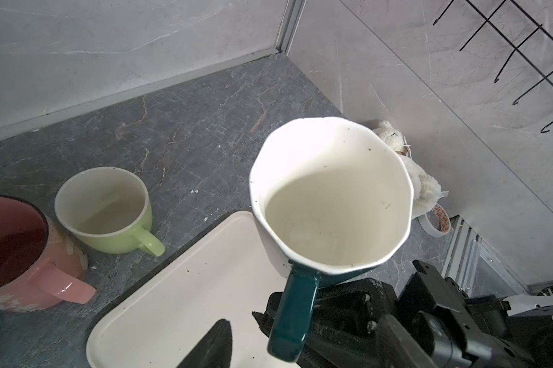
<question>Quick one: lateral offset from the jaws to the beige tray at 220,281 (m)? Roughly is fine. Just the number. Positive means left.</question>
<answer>0.13</answer>
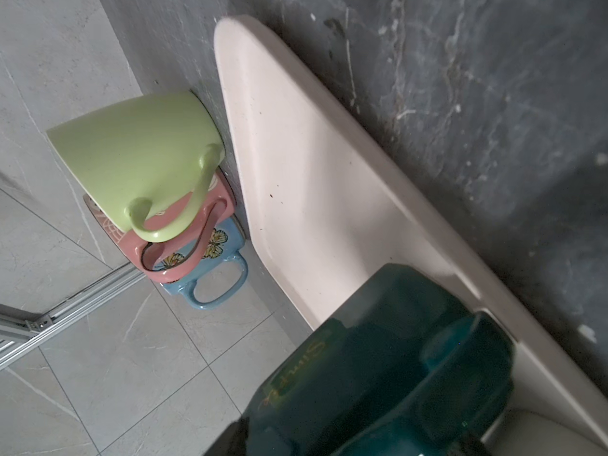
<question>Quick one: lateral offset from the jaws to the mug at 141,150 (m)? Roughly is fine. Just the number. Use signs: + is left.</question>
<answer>0.16</answer>
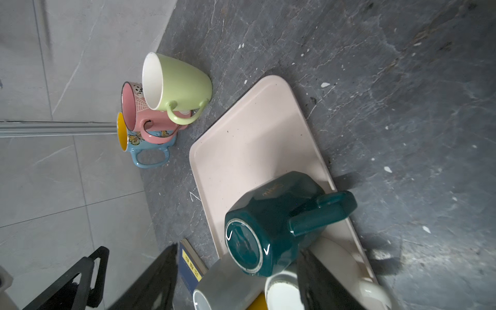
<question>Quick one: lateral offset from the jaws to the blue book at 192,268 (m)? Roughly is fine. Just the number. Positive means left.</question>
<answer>0.12</answer>
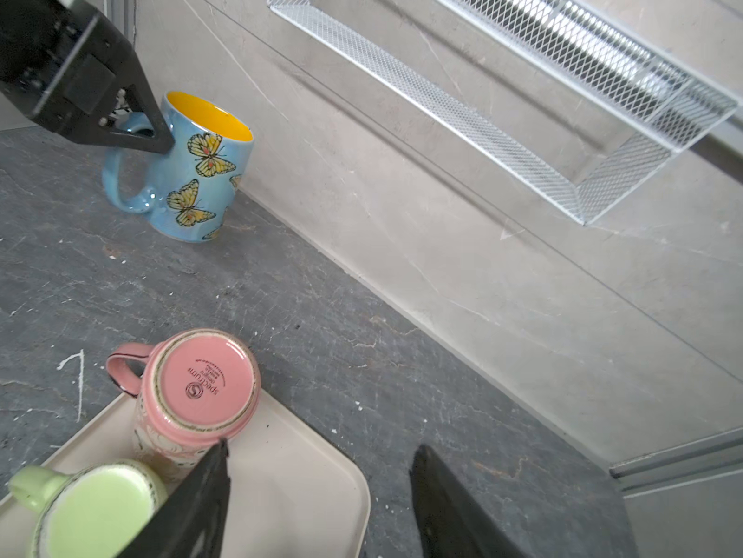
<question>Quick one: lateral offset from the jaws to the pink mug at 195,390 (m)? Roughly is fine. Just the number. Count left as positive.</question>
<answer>0.10</answer>
